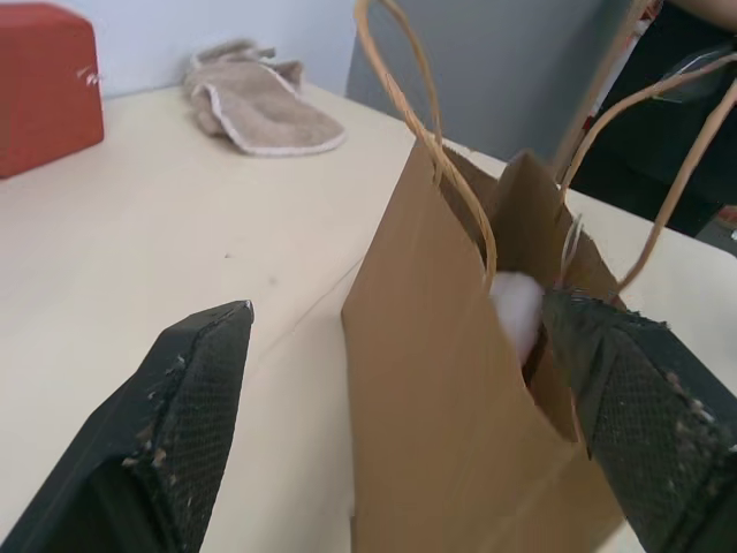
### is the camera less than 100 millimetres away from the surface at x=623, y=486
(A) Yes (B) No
A

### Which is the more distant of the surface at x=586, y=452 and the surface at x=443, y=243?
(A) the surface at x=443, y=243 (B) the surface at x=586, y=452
A

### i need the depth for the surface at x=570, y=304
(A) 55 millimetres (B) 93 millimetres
B

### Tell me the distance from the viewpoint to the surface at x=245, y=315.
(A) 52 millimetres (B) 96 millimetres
B

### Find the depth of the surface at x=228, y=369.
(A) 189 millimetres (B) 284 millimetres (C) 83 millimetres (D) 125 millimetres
C

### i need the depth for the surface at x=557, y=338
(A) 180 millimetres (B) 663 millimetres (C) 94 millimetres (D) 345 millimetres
C

